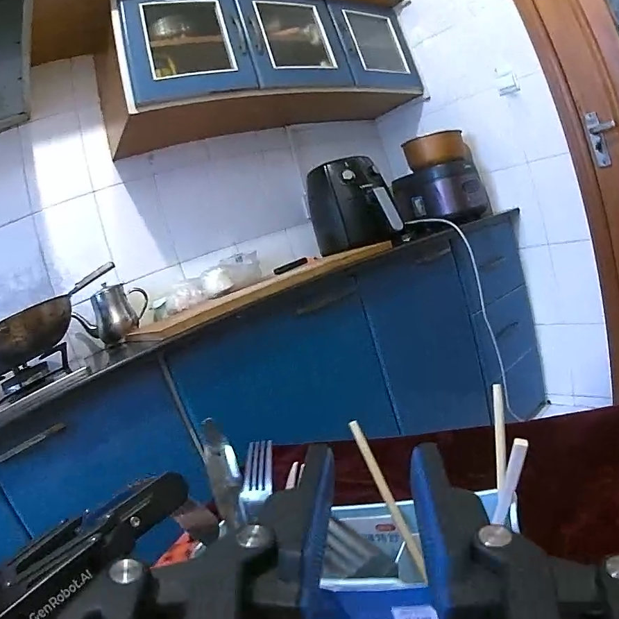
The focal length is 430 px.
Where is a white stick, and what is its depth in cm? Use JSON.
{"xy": [500, 411], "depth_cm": 20.5}
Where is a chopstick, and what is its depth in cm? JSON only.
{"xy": [393, 511], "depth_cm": 23.0}
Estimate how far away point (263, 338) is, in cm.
82.3
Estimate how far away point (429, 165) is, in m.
1.349
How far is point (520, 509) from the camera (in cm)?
33.9
